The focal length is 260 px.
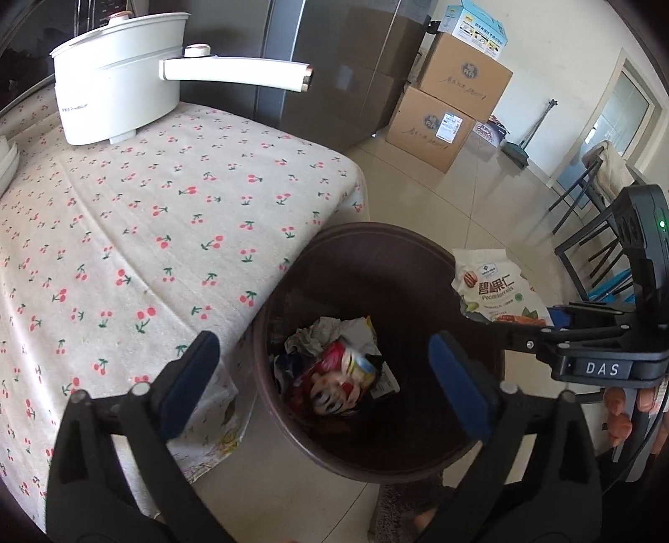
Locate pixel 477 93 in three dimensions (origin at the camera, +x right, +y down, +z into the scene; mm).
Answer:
(625, -689, 736)

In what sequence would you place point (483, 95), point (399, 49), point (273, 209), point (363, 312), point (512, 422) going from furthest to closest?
point (483, 95) > point (399, 49) > point (363, 312) > point (273, 209) > point (512, 422)

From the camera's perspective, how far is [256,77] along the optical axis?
243 millimetres

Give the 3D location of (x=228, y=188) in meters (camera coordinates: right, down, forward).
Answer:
(-0.089, -0.070, 0.224)

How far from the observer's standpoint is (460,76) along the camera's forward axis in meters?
0.715

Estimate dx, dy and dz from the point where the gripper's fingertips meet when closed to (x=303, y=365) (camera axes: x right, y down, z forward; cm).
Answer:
(-3.2, 12.8, 25.4)

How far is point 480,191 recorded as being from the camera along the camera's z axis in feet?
3.492

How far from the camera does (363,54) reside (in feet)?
1.623

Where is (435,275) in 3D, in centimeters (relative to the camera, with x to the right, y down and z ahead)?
(13.8, 1.6, 29.6)

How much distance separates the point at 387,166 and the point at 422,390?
0.809 m

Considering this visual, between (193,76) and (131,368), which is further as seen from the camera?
(193,76)

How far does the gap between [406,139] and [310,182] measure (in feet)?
3.178

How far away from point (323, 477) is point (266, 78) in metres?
0.608

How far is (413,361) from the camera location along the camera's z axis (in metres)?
0.375

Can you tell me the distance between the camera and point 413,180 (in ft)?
2.967

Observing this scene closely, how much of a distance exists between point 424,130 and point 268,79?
0.931 m

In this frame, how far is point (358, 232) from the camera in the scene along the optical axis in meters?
0.272

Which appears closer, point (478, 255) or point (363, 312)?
point (478, 255)

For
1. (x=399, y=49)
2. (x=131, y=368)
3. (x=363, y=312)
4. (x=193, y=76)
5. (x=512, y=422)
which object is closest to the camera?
(x=512, y=422)

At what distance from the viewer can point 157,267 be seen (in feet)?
0.514

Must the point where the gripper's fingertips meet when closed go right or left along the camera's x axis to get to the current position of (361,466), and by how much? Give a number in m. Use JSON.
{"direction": "right", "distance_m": 0.028}

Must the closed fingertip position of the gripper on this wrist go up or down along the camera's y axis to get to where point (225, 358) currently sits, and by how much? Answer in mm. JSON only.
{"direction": "down", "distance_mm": 25}

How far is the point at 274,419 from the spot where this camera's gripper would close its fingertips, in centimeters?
8.4

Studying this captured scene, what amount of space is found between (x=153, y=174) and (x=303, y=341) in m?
0.322

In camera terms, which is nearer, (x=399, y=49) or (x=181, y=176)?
(x=181, y=176)

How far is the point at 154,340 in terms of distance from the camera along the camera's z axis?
0.415ft

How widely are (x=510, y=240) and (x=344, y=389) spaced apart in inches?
39.36
